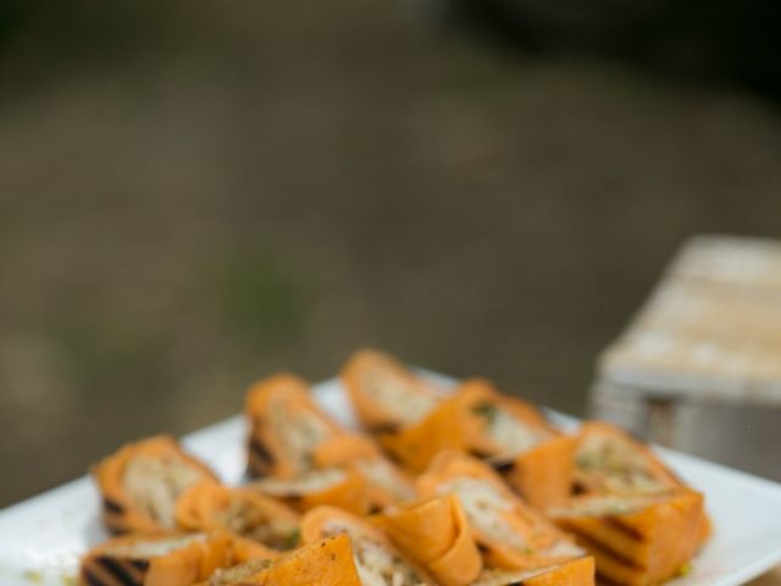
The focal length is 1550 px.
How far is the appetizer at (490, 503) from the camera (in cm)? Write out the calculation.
Edges: (434, 459), (556, 564)
True span ≈ 5.4 cm
Apparent span = √((556 - 434)² + (564 - 459)²) = 161 px
Distance = focal length · true span / apparent span = 1550 · 5.4 / 161 = 52.0 cm
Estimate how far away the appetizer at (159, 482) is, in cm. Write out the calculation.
Edges: (95, 479), (218, 479)
True span ≈ 4.4 cm
Apparent span = 218 - 95 = 123 px
Distance = focal length · true span / apparent span = 1550 · 4.4 / 123 = 55.4 cm
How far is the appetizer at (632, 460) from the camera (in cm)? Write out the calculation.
Edges: (574, 478), (683, 483)
True span ≈ 3.9 cm
Apparent span = √((683 - 574)² + (483 - 478)²) = 109 px
Distance = focal length · true span / apparent span = 1550 · 3.9 / 109 = 55.5 cm
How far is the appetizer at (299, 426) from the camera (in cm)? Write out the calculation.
Edges: (288, 374), (288, 477)
True span ≈ 4.0 cm
Apparent span = 477 - 374 = 103 px
Distance = focal length · true span / apparent span = 1550 · 4.0 / 103 = 60.2 cm
